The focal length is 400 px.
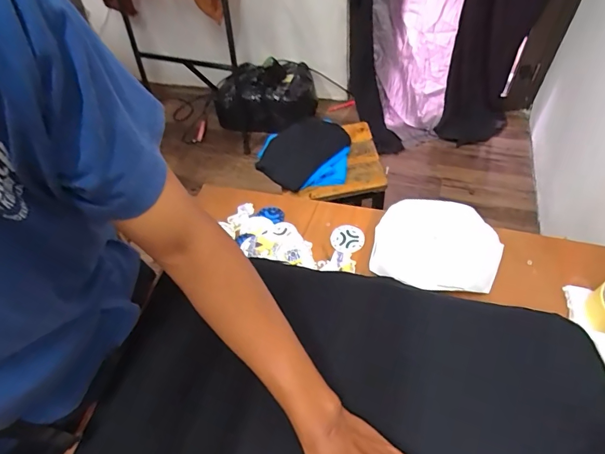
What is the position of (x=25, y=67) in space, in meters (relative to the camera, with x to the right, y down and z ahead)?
(-0.160, -0.092, 0.229)

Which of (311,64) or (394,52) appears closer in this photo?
(394,52)

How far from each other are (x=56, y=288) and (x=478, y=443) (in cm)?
46.0

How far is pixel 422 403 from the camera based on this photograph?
46.5cm

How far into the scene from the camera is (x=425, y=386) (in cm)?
47.2

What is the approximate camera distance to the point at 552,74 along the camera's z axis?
6.125 feet

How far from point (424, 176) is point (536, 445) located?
1505mm

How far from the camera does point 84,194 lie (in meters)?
0.308

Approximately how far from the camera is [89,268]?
413 millimetres

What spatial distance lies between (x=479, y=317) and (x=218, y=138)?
1.839m

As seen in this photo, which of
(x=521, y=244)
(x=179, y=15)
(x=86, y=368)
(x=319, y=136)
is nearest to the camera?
(x=86, y=368)

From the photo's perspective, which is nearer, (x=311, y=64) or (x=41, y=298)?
(x=41, y=298)

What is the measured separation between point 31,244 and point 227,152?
1.768 m

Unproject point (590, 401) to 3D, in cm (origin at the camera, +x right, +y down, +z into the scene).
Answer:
(30.9, 18.7, 42.4)

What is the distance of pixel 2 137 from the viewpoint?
26.1 cm

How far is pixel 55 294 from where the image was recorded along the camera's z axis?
36.9 centimetres

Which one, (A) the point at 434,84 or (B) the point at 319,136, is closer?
(B) the point at 319,136

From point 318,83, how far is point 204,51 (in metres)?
0.590

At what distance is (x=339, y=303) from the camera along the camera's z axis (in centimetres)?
53.7

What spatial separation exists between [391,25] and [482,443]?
170.6 cm

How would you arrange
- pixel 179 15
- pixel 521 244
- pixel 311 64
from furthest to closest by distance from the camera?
1. pixel 311 64
2. pixel 179 15
3. pixel 521 244

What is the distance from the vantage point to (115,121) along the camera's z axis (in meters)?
0.293

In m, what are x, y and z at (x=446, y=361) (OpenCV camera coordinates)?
(0.172, 0.161, 0.475)
